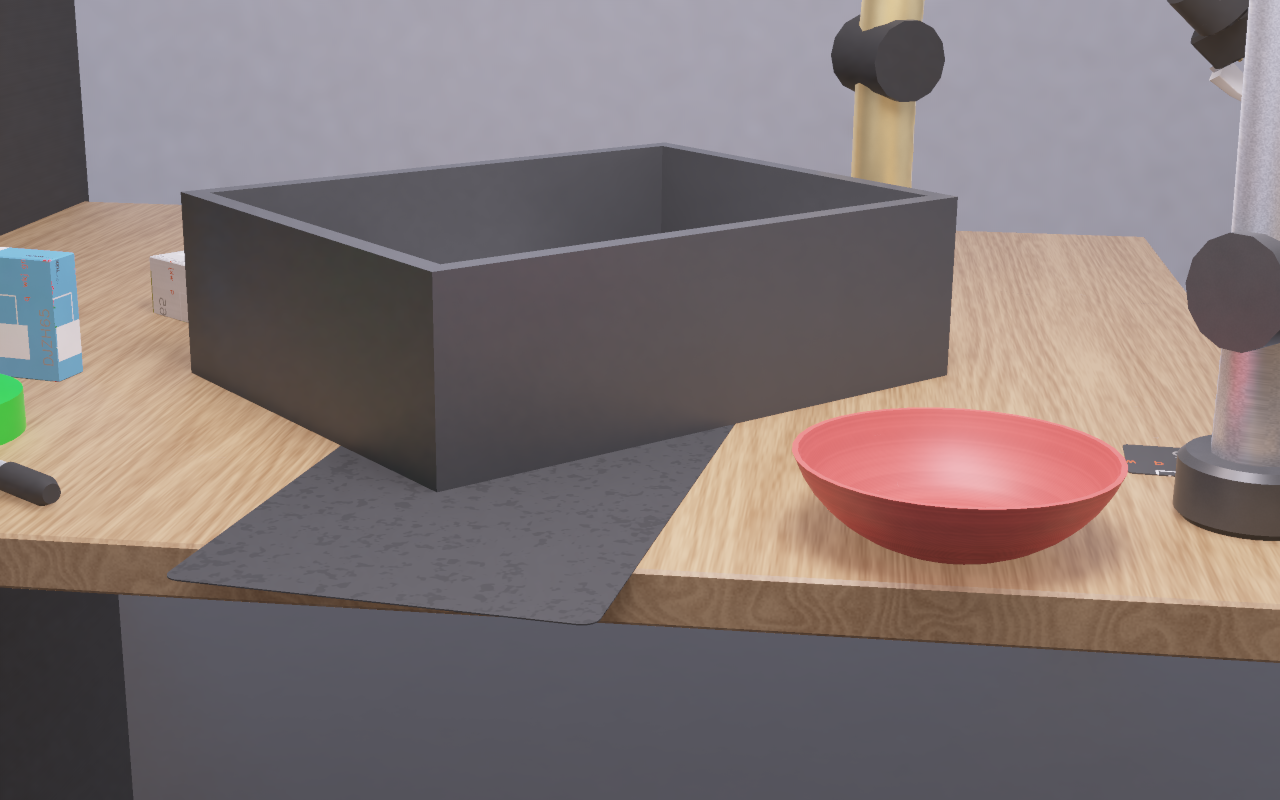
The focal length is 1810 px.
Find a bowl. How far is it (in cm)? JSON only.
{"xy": [958, 476], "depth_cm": 95.9}
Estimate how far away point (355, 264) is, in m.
0.993
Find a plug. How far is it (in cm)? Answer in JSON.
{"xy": [28, 484], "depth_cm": 93.3}
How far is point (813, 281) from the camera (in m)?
1.107
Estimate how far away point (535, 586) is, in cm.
83.9
